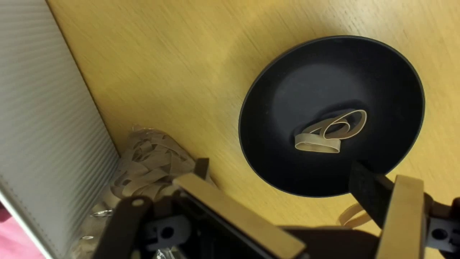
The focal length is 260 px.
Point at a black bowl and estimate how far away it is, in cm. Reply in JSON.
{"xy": [342, 73], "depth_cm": 28.5}
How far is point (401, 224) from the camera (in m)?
0.09
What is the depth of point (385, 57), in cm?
23.2
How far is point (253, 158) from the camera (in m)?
0.29
